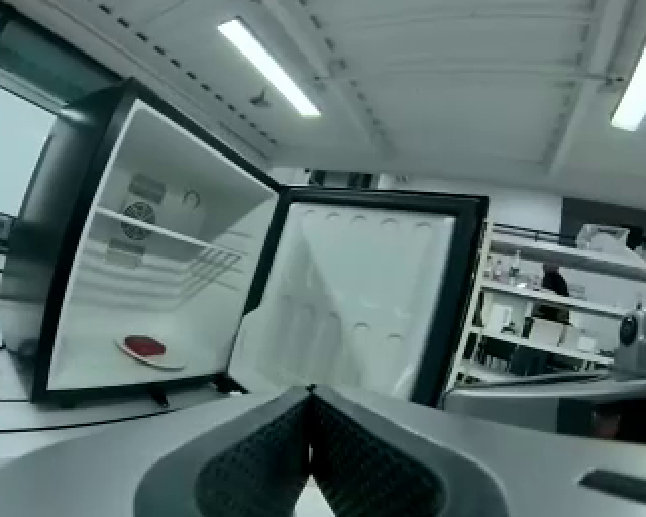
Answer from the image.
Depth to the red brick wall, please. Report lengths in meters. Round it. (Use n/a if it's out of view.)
n/a
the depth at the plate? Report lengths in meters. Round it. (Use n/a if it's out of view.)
0.6 metres
